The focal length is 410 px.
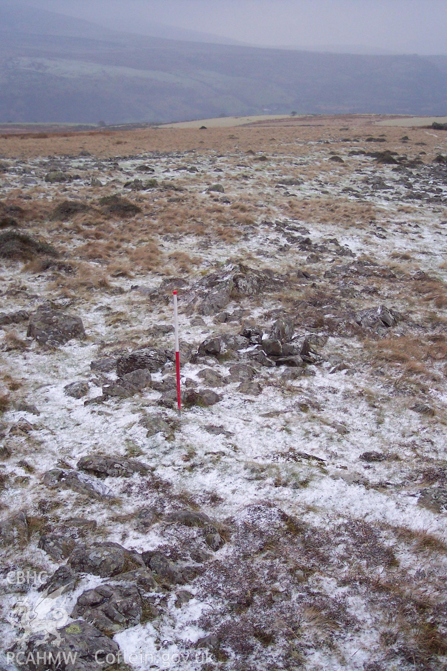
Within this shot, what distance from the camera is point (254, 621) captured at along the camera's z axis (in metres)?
3.99

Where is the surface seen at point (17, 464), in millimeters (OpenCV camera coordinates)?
(-2981, 1867, 5891)

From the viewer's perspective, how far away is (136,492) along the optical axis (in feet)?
18.3

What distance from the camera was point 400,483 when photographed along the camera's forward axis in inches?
228

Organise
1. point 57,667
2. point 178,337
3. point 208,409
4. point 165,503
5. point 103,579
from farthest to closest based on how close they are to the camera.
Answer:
point 178,337 → point 208,409 → point 165,503 → point 103,579 → point 57,667

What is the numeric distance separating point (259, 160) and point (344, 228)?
59.7 ft

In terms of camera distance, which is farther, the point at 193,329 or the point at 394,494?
the point at 193,329

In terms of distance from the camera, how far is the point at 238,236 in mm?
16797

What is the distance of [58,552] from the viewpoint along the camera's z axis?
4.55 m

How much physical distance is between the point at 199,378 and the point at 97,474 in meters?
2.93

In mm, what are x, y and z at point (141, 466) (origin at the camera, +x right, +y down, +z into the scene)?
(-1200, 1914, 5969)

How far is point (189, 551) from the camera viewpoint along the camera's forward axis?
474 centimetres

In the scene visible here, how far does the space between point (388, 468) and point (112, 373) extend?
5429mm

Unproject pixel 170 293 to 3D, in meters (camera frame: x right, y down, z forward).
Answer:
(-1.58, -1.23, 12.06)

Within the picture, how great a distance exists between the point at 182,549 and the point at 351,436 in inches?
133

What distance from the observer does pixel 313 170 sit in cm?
3038

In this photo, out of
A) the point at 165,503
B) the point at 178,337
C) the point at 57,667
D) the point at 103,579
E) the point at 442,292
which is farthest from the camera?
the point at 442,292

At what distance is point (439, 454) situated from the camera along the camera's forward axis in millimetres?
6277

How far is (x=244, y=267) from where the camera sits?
1250 centimetres

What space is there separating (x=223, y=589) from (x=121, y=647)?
1.12 metres

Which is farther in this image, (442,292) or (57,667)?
(442,292)

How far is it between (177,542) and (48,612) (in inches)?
57.8

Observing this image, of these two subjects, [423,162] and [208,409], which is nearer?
[208,409]
